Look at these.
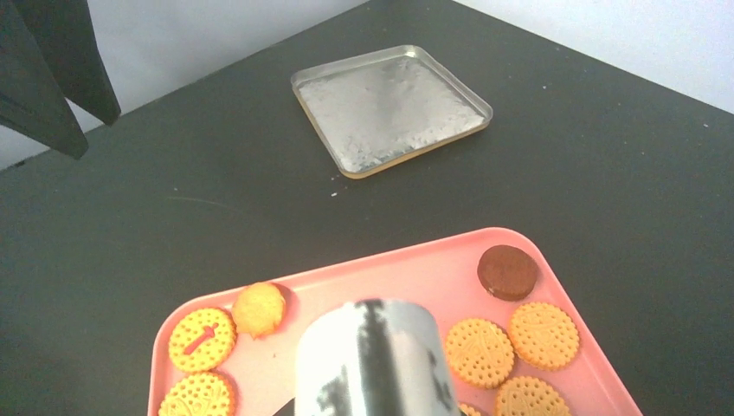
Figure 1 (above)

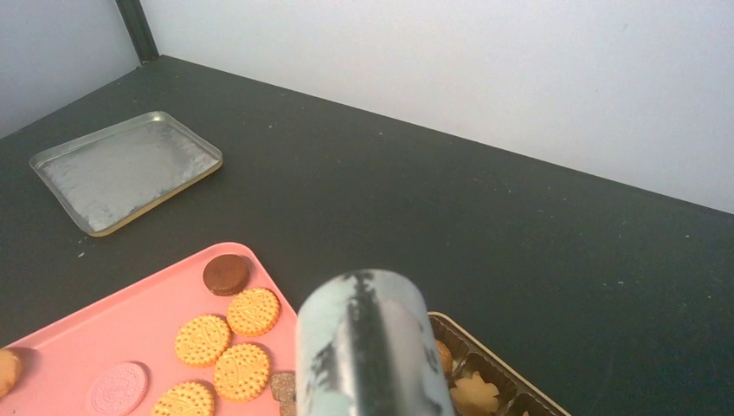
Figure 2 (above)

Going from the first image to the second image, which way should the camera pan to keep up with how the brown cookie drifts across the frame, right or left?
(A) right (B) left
(B)
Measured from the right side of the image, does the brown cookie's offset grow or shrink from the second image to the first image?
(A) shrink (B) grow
(A)
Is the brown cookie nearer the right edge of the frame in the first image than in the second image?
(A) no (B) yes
(B)
